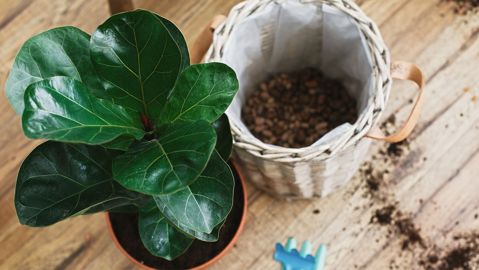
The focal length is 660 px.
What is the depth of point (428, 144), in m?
1.366
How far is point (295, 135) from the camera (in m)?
1.336
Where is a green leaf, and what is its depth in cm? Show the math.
Location: (65, 182)
Edge pixels: (14, 197), (110, 170)
Span in the image = sqrt((110 - 14)^2 + (197 - 170)^2) = 100 px
Actual span: about 13.7 cm
Depth = focal length * actual span / span in the image = 660 * 13.7 / 100 = 90.4 cm
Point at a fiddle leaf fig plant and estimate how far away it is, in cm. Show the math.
Location: (124, 131)
Edge pixels: (28, 40), (223, 221)
Span in the image = sqrt((223 - 28)^2 + (221 - 40)^2) = 266 px
Actual span: about 35.7 cm
Depth = focal length * actual span / span in the image = 660 * 35.7 / 266 = 88.6 cm
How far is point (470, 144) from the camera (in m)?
1.361
